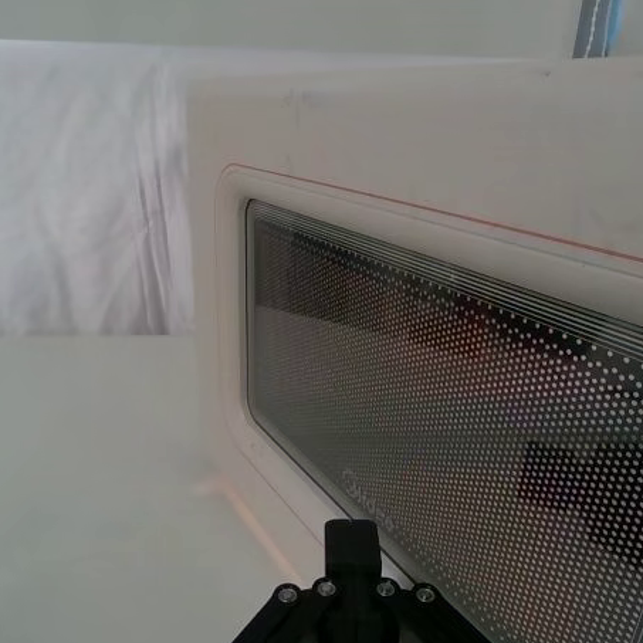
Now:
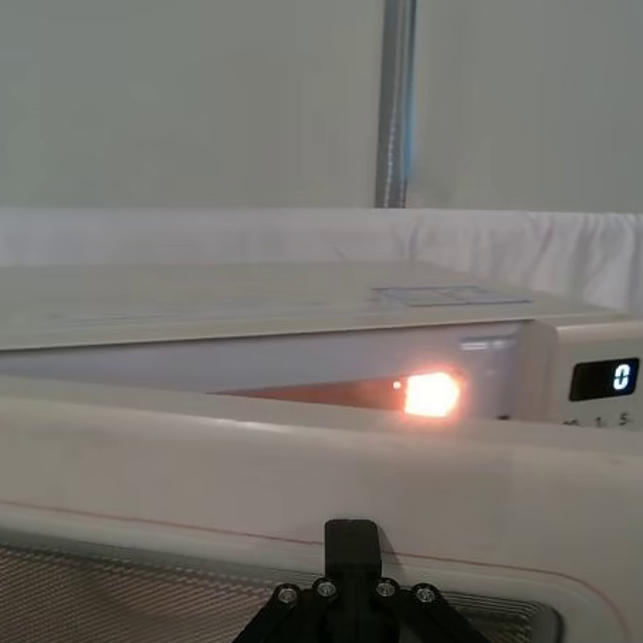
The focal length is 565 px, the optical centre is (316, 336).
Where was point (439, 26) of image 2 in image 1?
out of view
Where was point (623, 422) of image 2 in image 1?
out of view
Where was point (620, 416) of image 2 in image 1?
out of view
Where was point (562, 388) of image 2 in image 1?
out of view
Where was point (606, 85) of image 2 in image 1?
out of view
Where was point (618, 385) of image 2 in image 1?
out of view
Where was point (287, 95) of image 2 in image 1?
out of view
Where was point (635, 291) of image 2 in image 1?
out of view
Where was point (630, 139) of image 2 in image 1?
out of view
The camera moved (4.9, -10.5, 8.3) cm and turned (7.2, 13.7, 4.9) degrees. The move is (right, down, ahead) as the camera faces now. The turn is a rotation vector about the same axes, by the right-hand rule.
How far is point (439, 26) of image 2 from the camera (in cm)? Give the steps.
Same point in image 1: out of view, so can't triangulate
Depth ≈ 87.0 cm
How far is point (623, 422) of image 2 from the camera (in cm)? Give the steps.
Same point in image 1: out of view, so can't triangulate
Depth ≈ 34.7 cm
